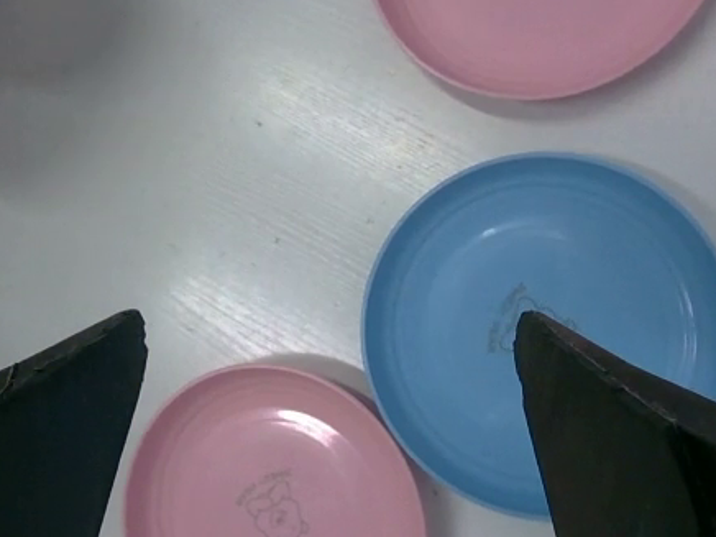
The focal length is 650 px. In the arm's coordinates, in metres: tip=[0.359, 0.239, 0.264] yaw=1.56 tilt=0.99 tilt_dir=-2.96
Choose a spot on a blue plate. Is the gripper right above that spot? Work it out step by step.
Blue plate: pixel (572, 238)
Spot straight below the gripper: (466, 309)
Error right in the picture ≈ 0.061 m
Error up in the picture ≈ 0.040 m
Picture right, in the arm's axes = (cos(yaw), sin(yaw)) = (cos(1.56), sin(1.56)) = (0.011, 1.000)
Picture up, in the arm's axes = (-sin(yaw), cos(yaw)) = (-1.000, 0.011)
Move = error right × picture right + error up × picture up = 0.061 × (0.011, 1.000) + 0.040 × (-1.000, 0.011) = (-0.039, 0.061) m
New position = tip + move = (0.359, 0.239) + (-0.039, 0.061) = (0.320, 0.300) m
Length of the move = √((-0.039)² + 0.061²) = 0.072 m
Lined up (within 0.02 m)? 0.072 ≥ 0.02, so no
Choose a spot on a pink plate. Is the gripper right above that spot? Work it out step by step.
Pink plate: pixel (276, 518)
Spot straight below the gripper: (466, 309)
Error right in the picture ≈ -0.123 m
Error up in the picture ≈ -0.133 m
Picture right, in the arm's axes = (cos(yaw), sin(yaw)) = (cos(1.56), sin(1.56)) = (0.011, 1.000)
Picture up, in the arm's axes = (-sin(yaw), cos(yaw)) = (-1.000, 0.011)
Move = error right × picture right + error up × picture up = -0.123 × (0.011, 1.000) + (-0.133) × (-1.000, 0.011) = (0.132, -0.124) m
New position = tip + move = (0.359, 0.239) + (0.132, -0.124) = (0.491, 0.115) m
Length of the move = √(0.132² + (-0.124)²) = 0.181 m
Lined up (within 0.02 m)? 0.181 ≥ 0.02, so no
